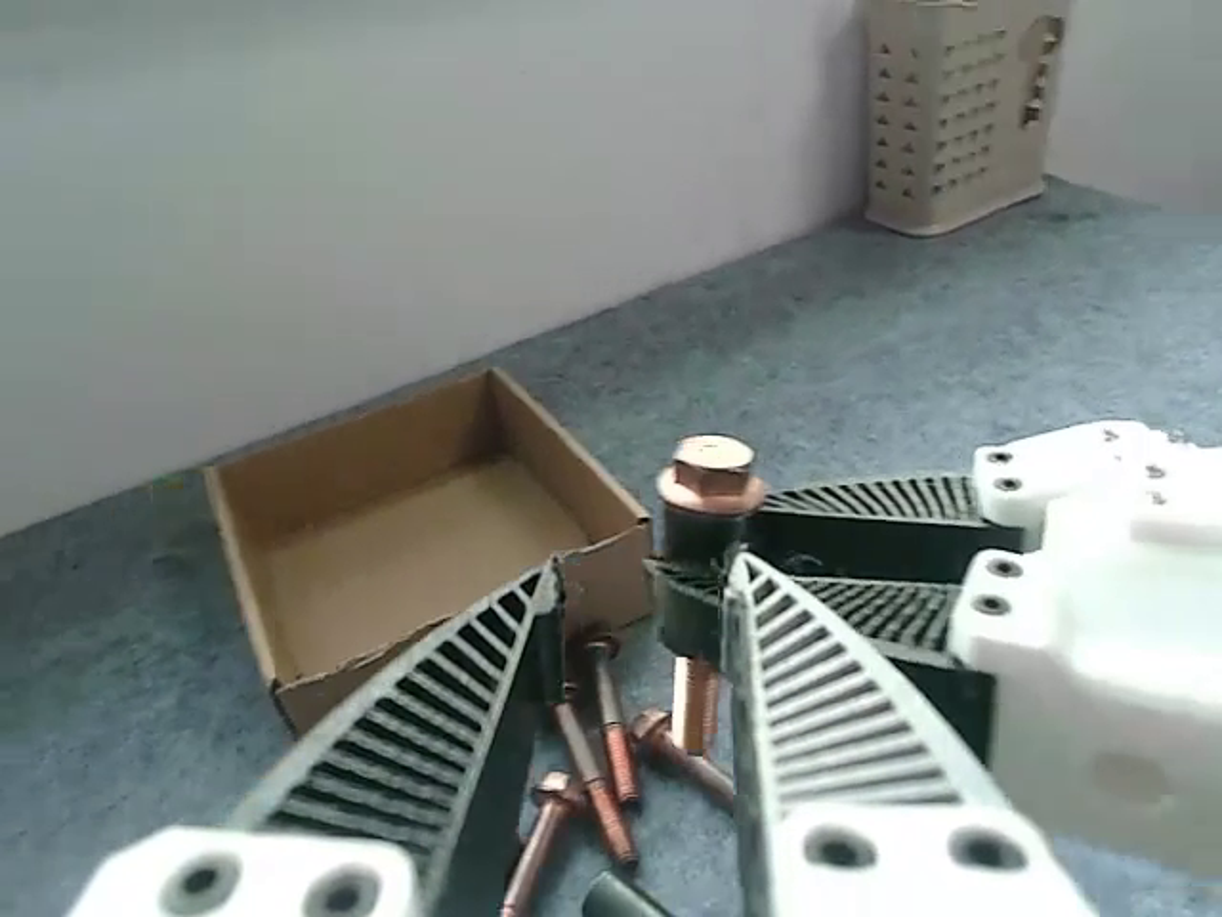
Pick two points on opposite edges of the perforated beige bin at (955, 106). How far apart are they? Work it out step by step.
Physical size ≈ 14.2 cm
Opposite edges: (867, 118), (1051, 118)
Size in pixels = 1051 - 867 = 184 px
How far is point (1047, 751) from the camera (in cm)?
12.5
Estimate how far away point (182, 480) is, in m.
0.49
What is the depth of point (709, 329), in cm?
56.5
